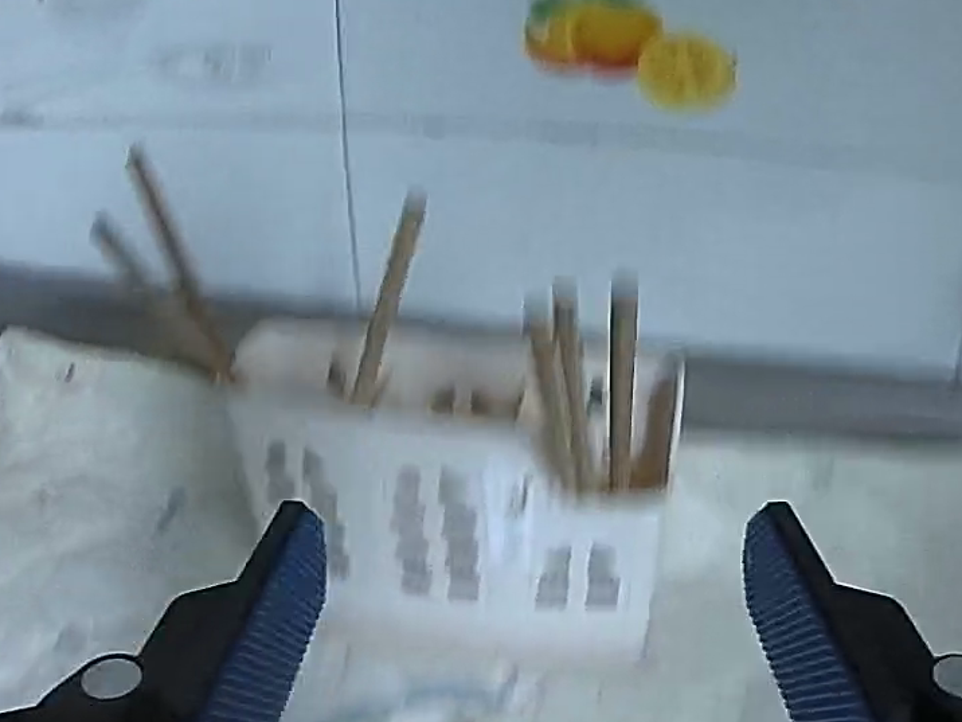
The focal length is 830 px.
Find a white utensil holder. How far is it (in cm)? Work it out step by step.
Pixel: (452, 525)
Opposite edges: (240, 459), (664, 517)
Size in the image = sqrt((664 - 240)^2 + (517 - 459)^2) = 428 px
Actual size ≈ 18.3 cm
Distance = focal length * actual size / size in the image = 830 * 18.3 / 428 = 35.5 cm
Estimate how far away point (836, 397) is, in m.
0.391
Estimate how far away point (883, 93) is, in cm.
34.1
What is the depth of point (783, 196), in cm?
37.5
